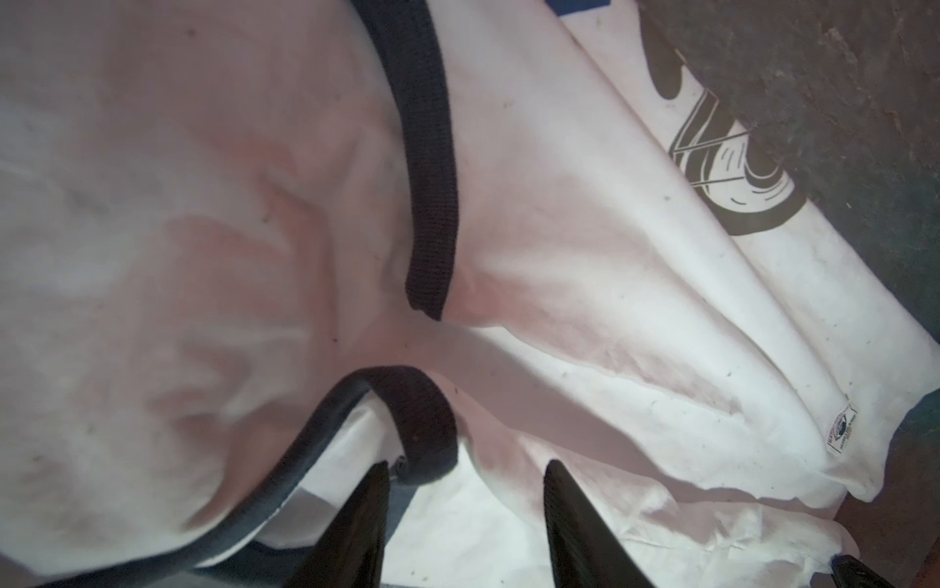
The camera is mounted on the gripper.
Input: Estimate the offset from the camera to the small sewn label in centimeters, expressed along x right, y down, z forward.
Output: (30.8, 10.7, 27.1)
